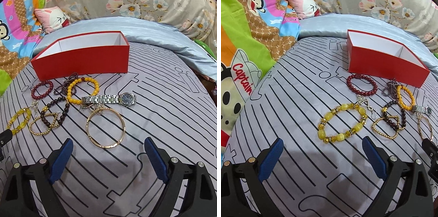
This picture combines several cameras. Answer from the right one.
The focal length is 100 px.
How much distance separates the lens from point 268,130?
142 millimetres

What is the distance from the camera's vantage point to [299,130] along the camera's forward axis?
14.7 cm

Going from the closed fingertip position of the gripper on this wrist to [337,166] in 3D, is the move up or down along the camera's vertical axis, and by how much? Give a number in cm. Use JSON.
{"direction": "down", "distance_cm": 4.1}

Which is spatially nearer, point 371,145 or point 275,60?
point 371,145

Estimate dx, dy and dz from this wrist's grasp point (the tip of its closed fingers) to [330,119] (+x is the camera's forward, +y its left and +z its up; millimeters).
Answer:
(30, -11, 17)

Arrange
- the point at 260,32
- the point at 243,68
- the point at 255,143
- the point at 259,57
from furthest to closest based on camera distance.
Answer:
the point at 260,32 → the point at 259,57 → the point at 243,68 → the point at 255,143

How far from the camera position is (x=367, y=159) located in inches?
4.91

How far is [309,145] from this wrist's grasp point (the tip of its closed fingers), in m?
0.03

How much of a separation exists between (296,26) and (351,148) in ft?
1.75

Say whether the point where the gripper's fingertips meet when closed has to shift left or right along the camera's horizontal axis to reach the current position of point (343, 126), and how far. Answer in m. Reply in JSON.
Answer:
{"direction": "right", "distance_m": 0.032}

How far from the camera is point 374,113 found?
0.547ft

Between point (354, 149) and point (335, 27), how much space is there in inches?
19.72

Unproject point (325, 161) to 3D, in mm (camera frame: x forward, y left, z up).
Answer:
(124, 4, -70)

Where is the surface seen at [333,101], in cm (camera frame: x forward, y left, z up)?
(17.7, -0.8, 1.3)

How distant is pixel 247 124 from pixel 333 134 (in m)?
0.16

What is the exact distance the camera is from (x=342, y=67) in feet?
0.77

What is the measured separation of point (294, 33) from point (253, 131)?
1.372 ft

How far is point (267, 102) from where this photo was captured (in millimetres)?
172

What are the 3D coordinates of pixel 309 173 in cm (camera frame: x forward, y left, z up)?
(11.4, 2.5, -8.5)

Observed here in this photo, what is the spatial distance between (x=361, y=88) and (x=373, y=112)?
0.06 metres

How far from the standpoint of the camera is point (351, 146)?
13.6cm

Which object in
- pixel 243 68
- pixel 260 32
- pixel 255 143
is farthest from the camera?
pixel 260 32

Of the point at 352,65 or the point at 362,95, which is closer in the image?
the point at 362,95

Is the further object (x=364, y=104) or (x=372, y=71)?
(x=372, y=71)

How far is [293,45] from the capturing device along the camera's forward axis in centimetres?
34.6

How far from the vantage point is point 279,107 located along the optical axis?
0.17 metres

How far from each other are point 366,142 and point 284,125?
122 mm
